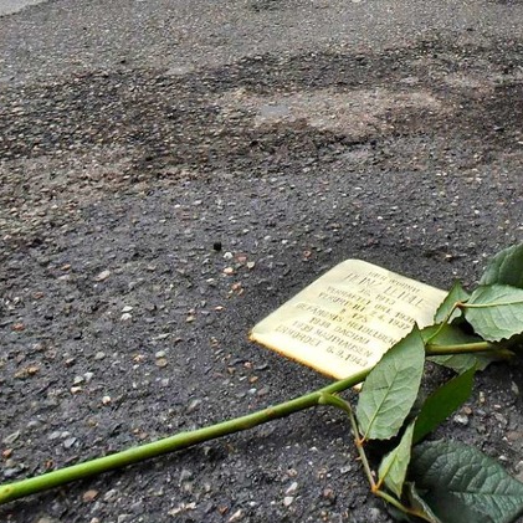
**Judging from the image, how far is the green leaf @ 513,308 from the golden memorial stone @ 347,317?
A. 5.9 cm B. 10.9 cm C. 3.2 cm D. 1.8 cm**
B

